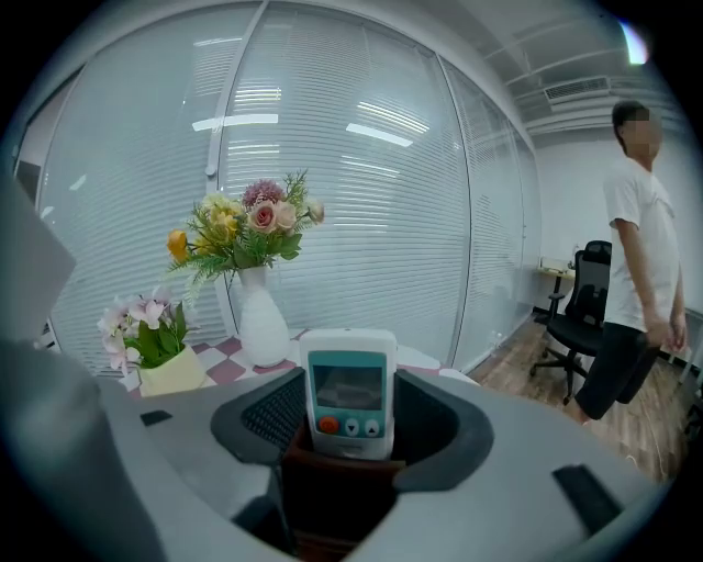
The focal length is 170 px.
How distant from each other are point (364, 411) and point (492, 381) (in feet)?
5.260

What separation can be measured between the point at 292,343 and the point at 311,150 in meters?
0.548

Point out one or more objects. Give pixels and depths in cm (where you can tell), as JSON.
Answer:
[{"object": "dark brown holder", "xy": [342, 484]}, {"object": "remote control", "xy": [349, 390], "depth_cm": 9.2}]

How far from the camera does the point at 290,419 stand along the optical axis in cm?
7.8

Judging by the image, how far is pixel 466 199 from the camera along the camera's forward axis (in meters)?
0.675

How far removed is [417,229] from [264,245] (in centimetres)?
56.4

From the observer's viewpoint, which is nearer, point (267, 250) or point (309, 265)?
point (267, 250)

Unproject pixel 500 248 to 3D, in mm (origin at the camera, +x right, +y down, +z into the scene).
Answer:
(1010, -260, 882)

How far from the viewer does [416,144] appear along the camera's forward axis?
1.704 ft

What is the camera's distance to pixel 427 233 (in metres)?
0.626

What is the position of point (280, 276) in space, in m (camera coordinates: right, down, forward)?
(-0.205, -0.032, 0.462)

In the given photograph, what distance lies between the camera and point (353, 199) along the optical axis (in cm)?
48.9

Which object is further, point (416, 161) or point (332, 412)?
point (416, 161)

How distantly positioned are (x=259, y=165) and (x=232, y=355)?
1.656 ft

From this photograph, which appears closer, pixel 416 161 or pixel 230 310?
pixel 230 310

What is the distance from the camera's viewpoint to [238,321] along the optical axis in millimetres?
430

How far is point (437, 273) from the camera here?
2.289 ft

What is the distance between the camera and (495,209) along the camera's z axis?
0.787 m
